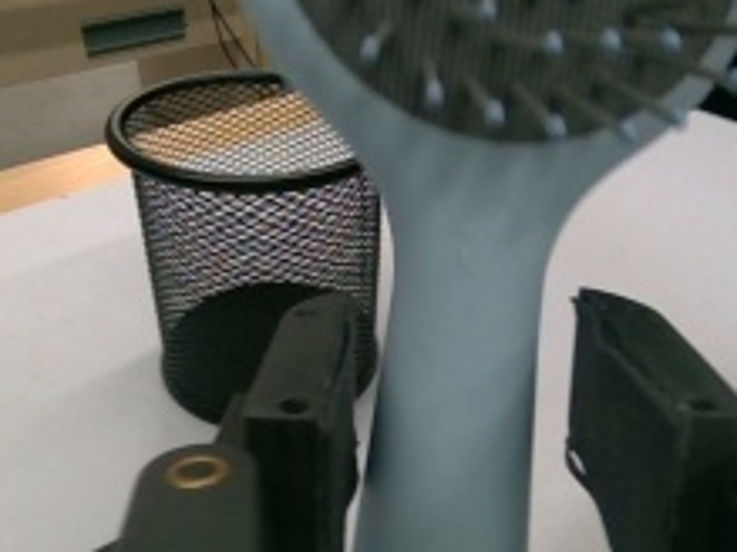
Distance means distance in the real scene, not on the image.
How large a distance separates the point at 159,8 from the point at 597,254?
1.320 meters

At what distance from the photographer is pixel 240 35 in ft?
5.231

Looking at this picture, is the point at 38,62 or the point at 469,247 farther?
the point at 38,62

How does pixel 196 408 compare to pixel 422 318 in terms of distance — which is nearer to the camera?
pixel 422 318

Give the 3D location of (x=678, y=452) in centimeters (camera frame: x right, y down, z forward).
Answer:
(3.1, 1.8, 7.2)

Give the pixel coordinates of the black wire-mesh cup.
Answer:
[240, 244]

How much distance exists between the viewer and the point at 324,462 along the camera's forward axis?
2.93 inches

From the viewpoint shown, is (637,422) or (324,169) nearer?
(637,422)

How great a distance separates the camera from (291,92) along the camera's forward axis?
0.259m

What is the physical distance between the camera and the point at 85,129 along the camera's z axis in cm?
195.1

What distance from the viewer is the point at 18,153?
1.821m

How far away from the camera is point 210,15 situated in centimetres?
152.5

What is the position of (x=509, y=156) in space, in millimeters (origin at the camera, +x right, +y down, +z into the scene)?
(16, -13, 83)

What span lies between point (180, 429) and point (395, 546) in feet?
0.584

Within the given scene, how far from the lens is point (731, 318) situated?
0.313m

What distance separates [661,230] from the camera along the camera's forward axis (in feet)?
1.235

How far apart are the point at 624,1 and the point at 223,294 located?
16.5 cm

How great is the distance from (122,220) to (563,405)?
0.235m
